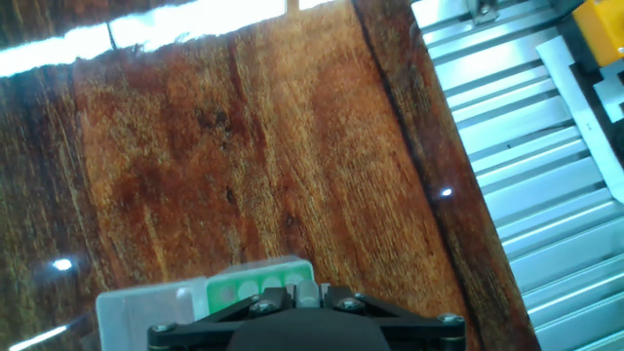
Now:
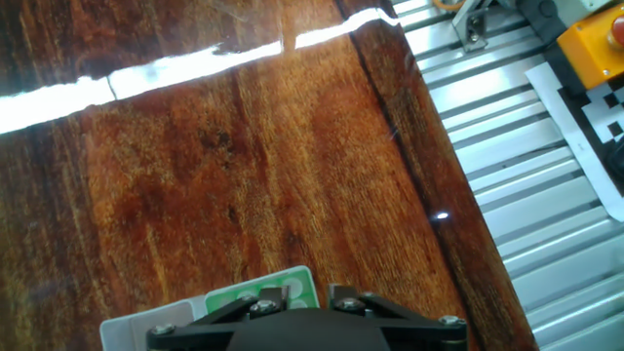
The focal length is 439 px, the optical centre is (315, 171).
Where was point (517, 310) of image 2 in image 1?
[513, 291]
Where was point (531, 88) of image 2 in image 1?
[542, 64]
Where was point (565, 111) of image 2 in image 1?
[575, 89]
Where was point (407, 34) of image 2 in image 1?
[413, 5]
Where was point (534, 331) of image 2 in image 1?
[532, 311]
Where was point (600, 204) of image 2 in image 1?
[604, 185]
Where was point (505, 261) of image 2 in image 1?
[505, 243]
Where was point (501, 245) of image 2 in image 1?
[503, 226]
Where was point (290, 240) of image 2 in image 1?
[288, 222]
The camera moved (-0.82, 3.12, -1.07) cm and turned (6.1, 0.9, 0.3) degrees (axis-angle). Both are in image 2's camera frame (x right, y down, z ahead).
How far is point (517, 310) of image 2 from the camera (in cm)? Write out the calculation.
In image 1: (513, 291)
Lens distortion: small
Without the rotation = (513, 291) rotated by (-6.1, -0.9, -0.3) degrees = (512, 341)
Disparity in y = 341 − 310 = 31 px
Pixels from centre = 341 − 171 = 170 px
Depth = (focal length × move down − pixels from centre × move ahead) / disparity = (439 × 3.12 − 170 × (-1.07)) / 31 = (1369.68 − (-181.9)) / 31 = 1551.58 / 31 = 50.1 cm
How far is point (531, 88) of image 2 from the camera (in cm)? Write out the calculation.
In image 1: (542, 64)
Lens distortion: small
Without the rotation = (542, 64) rotated by (-6.1, -0.9, -0.3) degrees = (529, 112)
Disparity in y = 112 − 88 = 24 px
Pixels from centre = 112 − 171 = -59 px
Depth = (focal length × move down − pixels from centre × move ahead) / disparity = (439 × 3.12 − (-59) × (-1.07)) / 24 = (1369.68 − 63.13) / 24 = 1306.55 / 24 = 54.4 cm
